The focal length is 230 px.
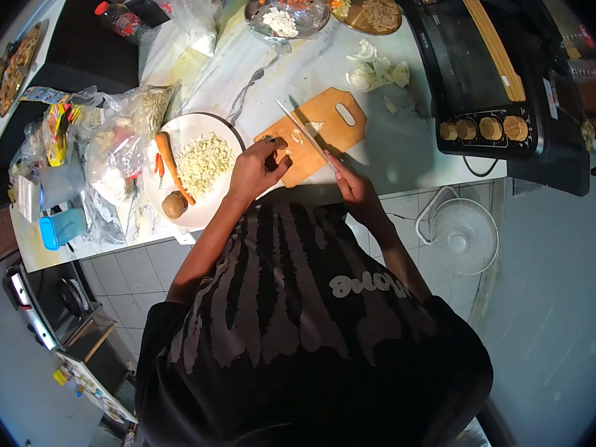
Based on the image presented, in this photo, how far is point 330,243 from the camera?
0.996ft

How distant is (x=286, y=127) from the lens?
0.45 metres

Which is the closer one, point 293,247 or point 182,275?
point 293,247

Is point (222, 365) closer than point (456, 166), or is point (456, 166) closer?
point (222, 365)

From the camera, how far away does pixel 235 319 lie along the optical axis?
199mm

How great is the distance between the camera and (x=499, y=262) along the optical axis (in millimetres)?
1451

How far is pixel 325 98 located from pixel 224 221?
32.5 centimetres

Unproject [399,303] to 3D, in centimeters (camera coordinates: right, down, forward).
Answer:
(10.5, 8.1, 21.0)

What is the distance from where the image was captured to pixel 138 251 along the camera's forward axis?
5.131 feet

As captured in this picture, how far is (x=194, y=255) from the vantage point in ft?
1.32

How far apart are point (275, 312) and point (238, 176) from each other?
28.4 cm

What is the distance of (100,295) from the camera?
1.59 m

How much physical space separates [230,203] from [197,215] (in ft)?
0.43

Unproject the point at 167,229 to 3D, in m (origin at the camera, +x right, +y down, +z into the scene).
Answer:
(-0.330, 0.014, 0.514)

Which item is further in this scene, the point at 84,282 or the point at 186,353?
the point at 84,282

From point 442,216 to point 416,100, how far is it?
114.0 cm

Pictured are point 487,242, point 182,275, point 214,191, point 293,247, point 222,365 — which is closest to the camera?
point 222,365

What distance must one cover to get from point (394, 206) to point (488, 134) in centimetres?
126.8

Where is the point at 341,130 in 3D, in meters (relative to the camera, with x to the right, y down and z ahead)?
(0.093, -0.199, 0.455)

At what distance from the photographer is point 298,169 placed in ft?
1.56

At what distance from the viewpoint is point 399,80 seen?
0.42 meters

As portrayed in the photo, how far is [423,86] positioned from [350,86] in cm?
20.2

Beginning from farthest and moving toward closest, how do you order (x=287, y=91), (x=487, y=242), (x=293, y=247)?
1. (x=487, y=242)
2. (x=287, y=91)
3. (x=293, y=247)
